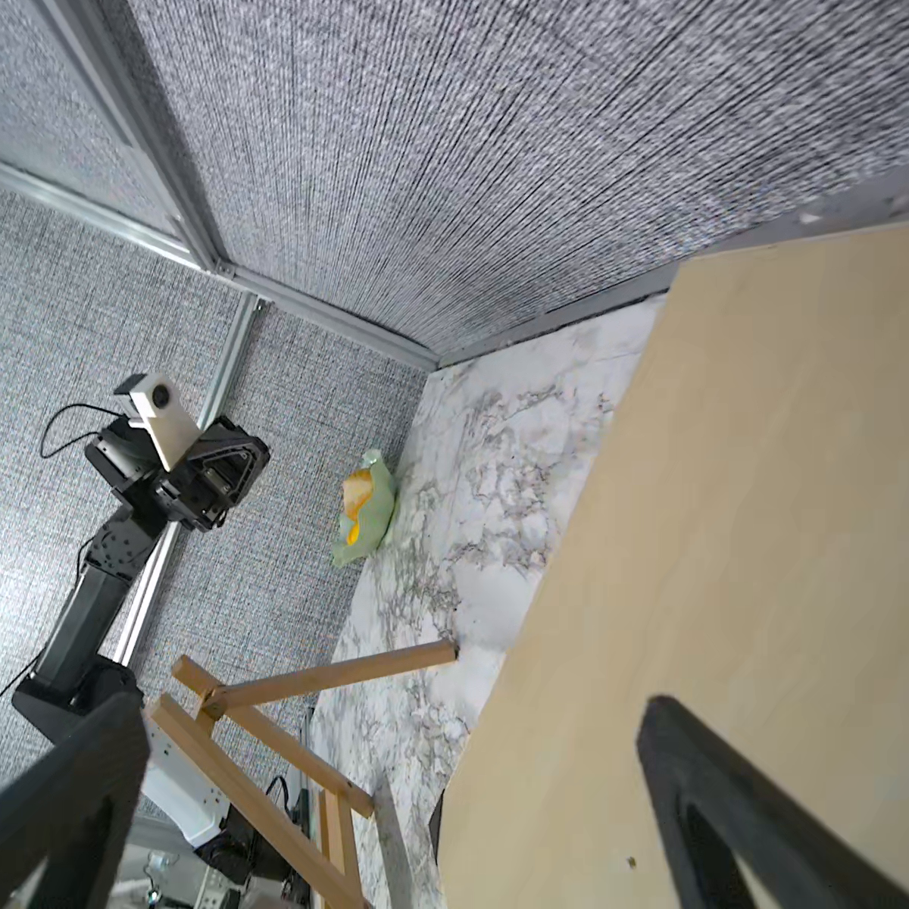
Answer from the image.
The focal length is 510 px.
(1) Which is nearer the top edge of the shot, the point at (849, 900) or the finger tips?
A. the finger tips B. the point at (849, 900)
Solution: A. the finger tips
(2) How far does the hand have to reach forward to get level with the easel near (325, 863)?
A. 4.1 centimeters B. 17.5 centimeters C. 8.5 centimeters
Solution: B. 17.5 centimeters
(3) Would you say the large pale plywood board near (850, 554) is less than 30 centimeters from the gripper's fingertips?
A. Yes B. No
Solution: A. Yes
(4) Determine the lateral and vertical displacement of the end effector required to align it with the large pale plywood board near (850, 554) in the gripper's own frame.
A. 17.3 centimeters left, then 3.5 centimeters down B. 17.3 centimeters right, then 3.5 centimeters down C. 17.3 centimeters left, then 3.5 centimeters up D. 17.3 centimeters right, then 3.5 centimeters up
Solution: B. 17.3 centimeters right, then 3.5 centimeters down
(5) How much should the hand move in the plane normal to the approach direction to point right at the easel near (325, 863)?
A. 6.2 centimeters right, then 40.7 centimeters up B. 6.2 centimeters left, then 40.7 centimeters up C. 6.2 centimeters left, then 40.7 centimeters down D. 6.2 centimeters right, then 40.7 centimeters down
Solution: C. 6.2 centimeters left, then 40.7 centimeters down
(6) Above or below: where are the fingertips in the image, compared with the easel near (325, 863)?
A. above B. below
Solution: A. above
